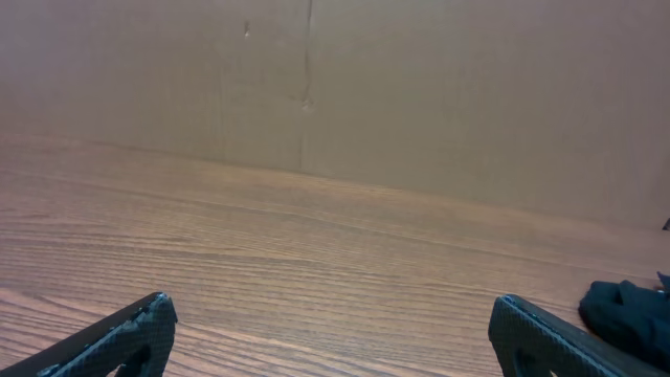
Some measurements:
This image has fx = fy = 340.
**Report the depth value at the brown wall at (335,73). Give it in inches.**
21.6 in.

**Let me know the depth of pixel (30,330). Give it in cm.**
28.4 cm.

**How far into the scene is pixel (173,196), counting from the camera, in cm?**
51.1 cm.

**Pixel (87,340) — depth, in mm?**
65 mm.

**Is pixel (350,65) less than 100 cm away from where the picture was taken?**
Yes.

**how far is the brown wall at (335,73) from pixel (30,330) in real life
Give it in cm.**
48.0 cm.

